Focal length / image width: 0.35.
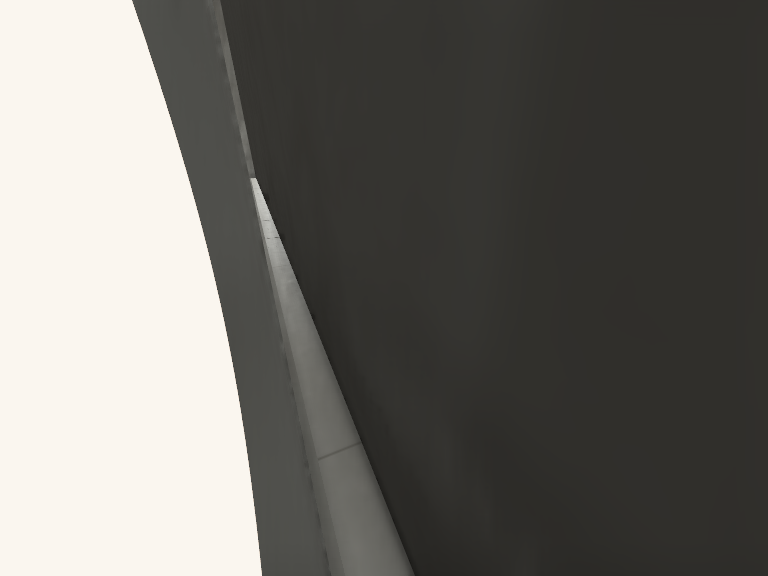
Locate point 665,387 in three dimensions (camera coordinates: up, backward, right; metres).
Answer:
(-0.034, -0.100, 0.097)

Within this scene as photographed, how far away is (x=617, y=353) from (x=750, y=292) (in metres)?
0.043

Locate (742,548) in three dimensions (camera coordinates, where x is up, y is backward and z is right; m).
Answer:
(-0.080, -0.089, 0.110)

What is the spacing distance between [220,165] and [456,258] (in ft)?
0.569

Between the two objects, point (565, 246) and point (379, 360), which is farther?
point (379, 360)

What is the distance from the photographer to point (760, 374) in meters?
0.079

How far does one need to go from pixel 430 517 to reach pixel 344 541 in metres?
0.258

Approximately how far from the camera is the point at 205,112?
0.032 metres

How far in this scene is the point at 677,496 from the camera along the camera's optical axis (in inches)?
4.04

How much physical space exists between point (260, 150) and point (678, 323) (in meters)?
2.635

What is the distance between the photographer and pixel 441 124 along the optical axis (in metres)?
0.183

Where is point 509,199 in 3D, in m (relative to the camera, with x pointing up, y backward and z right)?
(0.044, -0.145, 0.063)

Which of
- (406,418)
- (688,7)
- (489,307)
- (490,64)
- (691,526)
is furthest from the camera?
(406,418)

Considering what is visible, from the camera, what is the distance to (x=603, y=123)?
10.1cm

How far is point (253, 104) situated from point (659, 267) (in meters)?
2.410

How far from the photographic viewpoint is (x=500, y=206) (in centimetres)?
15.1

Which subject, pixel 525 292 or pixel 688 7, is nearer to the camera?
pixel 688 7

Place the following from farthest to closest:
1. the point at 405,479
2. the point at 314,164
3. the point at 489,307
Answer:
the point at 314,164
the point at 405,479
the point at 489,307

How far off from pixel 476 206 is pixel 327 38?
330 millimetres

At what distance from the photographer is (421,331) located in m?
0.266

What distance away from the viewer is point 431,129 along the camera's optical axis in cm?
19.3

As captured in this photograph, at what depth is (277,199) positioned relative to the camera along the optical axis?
160.2 cm
